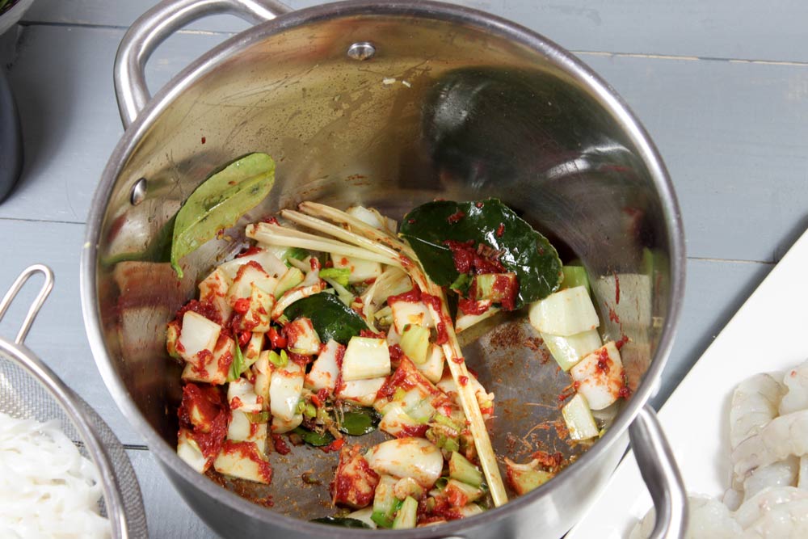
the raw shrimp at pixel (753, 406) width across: 1.9 cm
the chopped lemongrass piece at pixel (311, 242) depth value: 52.4 cm
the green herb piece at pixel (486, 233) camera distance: 52.3 cm
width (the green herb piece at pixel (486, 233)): 3.9 cm
